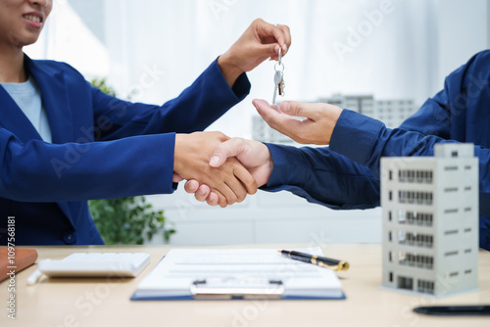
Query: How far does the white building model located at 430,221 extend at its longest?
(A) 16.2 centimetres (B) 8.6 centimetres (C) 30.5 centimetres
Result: A
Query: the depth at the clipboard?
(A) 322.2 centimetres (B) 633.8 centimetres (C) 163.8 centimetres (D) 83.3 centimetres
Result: D
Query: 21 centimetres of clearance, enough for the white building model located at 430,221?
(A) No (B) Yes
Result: B
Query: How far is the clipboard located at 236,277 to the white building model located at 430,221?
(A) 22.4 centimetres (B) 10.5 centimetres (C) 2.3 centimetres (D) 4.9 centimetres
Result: A
